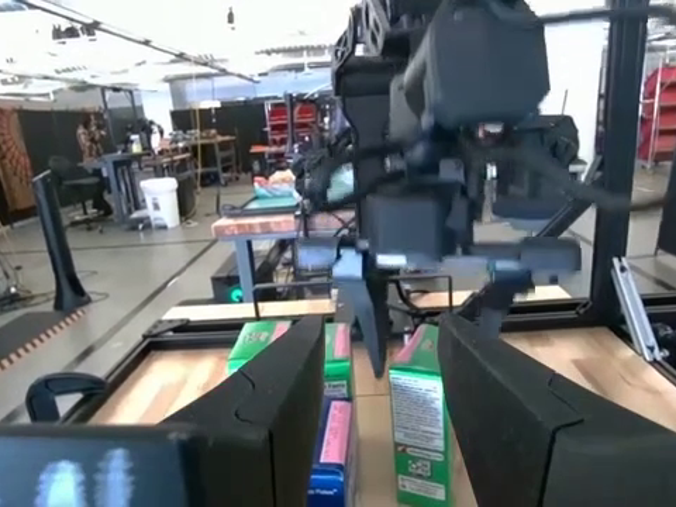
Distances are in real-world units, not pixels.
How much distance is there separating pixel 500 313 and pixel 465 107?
0.138m

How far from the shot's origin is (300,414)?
0.234 feet

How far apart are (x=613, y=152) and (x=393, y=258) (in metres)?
0.530

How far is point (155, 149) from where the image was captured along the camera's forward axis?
536.9 centimetres

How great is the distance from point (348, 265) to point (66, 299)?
3.711 metres

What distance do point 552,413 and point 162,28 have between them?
5.715m

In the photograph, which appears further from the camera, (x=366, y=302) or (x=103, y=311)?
(x=103, y=311)

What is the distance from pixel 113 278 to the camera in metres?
4.078

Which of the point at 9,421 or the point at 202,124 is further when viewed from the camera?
the point at 202,124

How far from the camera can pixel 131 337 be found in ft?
9.547

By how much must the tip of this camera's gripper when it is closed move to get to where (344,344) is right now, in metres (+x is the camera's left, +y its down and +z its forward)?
(0.007, 0.054, 0.263)

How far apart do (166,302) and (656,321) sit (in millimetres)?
3261

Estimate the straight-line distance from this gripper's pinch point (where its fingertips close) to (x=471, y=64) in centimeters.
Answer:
16.3

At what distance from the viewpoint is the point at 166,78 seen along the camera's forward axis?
5.137 meters

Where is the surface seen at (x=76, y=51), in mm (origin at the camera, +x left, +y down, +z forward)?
(2776, -2147, 4870)

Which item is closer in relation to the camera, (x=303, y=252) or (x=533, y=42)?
(x=533, y=42)

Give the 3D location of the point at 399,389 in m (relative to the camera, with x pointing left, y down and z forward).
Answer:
(-0.046, 0.101, 0.338)

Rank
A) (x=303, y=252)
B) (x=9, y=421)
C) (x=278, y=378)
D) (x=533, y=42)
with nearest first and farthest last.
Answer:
(x=278, y=378) < (x=533, y=42) < (x=303, y=252) < (x=9, y=421)

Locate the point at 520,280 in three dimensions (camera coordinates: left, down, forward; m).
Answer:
(-0.111, 0.017, 0.274)

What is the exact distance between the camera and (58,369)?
2555 millimetres

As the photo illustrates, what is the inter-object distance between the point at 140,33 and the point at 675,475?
18.912 feet

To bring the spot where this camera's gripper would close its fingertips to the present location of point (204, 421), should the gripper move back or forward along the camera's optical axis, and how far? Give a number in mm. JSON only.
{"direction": "back", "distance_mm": 51}

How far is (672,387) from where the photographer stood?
0.539 metres

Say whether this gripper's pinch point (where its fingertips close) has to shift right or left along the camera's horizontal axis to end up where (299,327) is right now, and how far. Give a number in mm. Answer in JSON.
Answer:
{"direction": "left", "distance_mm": 20}

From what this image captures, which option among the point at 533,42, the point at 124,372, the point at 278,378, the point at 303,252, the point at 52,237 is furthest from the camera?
the point at 52,237

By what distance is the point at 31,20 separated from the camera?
469.9 cm

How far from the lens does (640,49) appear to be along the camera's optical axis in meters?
0.588
